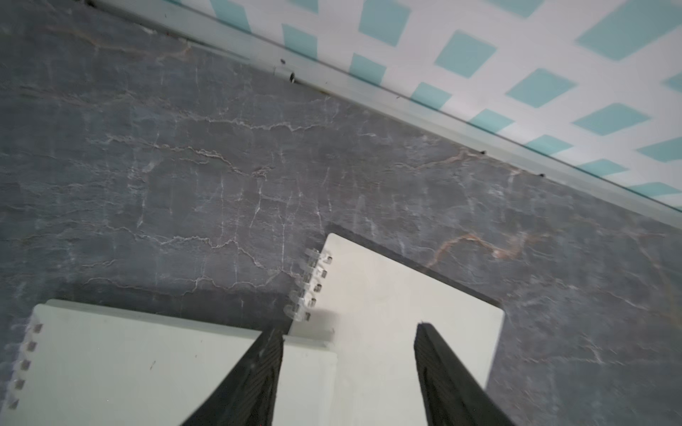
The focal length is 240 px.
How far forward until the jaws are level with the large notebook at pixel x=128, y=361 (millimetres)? 24 mm
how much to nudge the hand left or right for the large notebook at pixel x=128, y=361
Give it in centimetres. left by 12.7 cm
